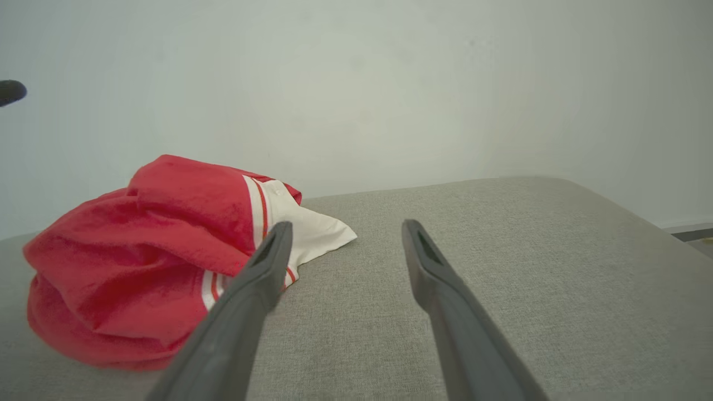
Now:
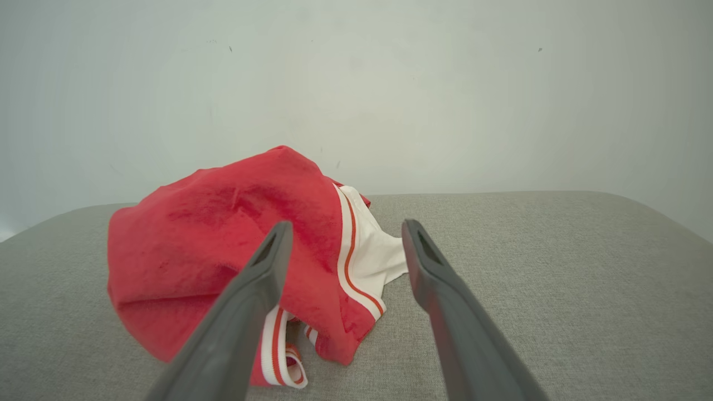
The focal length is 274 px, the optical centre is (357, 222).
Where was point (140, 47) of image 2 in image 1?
[60, 59]
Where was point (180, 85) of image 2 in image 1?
[108, 97]
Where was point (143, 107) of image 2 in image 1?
[70, 123]
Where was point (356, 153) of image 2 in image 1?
[305, 155]
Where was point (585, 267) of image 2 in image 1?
[517, 250]
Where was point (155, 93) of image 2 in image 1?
[82, 107]
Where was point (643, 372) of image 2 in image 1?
[568, 349]
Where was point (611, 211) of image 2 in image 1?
[544, 193]
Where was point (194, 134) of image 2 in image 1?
[129, 148]
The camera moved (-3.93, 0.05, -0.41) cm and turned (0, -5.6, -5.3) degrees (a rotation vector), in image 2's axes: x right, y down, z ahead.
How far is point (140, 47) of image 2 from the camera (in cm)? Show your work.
Same point in image 1: (60, 59)
Lens distortion: too large to triangulate
Depth ≈ 54.3 cm
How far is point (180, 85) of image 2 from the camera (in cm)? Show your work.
Same point in image 1: (108, 97)
Lens distortion: too large to triangulate
Depth ≈ 57.1 cm
